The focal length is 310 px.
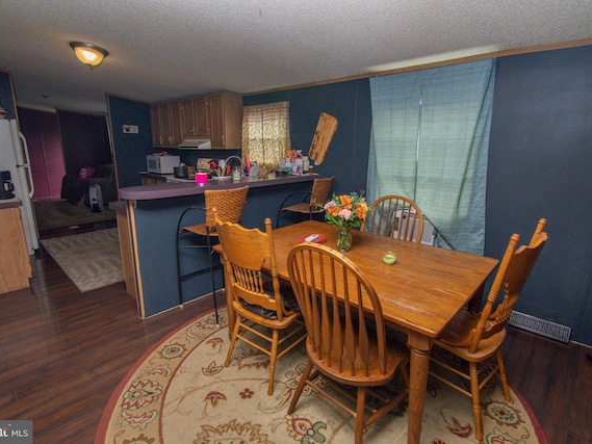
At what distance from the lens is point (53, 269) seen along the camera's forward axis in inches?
140

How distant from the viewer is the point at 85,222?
5564mm

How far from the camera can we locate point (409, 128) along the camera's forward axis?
9.73 feet

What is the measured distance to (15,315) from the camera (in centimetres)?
260

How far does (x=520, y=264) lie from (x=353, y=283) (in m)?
0.72

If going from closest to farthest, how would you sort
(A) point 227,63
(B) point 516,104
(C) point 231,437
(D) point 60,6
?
(C) point 231,437 < (D) point 60,6 < (B) point 516,104 < (A) point 227,63

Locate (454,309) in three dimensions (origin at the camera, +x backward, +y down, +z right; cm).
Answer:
(-131, 37, 67)

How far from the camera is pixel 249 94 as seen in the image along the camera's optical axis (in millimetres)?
4514

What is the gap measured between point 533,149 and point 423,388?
2074 mm

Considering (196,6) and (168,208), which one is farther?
(168,208)

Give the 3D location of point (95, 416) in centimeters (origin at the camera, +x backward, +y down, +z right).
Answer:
(-165, 105, -108)

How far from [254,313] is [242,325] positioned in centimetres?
24

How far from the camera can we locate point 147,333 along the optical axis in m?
2.41

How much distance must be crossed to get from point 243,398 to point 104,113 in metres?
8.35

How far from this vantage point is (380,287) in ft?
4.91

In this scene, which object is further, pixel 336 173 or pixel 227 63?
pixel 336 173

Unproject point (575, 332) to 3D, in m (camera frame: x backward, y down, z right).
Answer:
(-2.35, 0.83, 2.11)

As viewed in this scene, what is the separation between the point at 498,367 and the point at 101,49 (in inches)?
148

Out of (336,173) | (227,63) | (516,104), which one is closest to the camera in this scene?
(516,104)

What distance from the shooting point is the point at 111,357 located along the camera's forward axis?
6.94 feet

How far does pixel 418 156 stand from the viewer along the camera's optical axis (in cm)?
294

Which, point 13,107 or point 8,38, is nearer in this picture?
point 8,38

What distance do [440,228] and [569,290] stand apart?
1.00 meters
